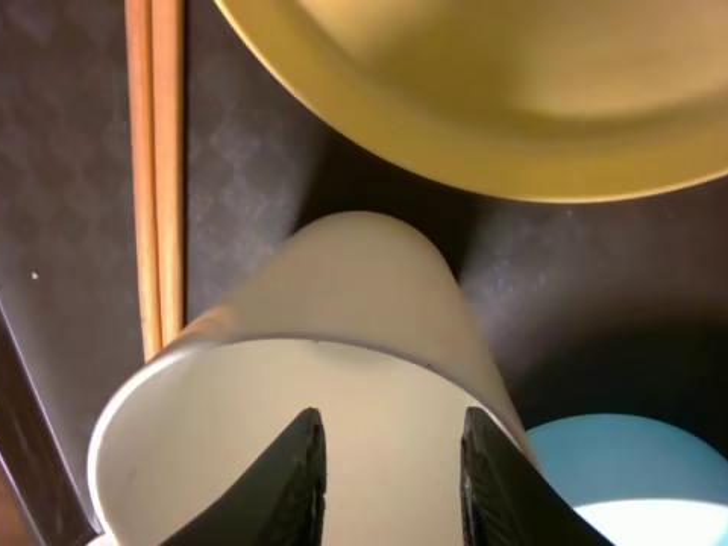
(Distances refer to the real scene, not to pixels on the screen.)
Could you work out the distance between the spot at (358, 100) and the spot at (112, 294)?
I get 4.4 inches.
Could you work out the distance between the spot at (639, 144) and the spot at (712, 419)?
I get 4.1 inches.
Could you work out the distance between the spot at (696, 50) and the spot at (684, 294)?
I get 2.7 inches.
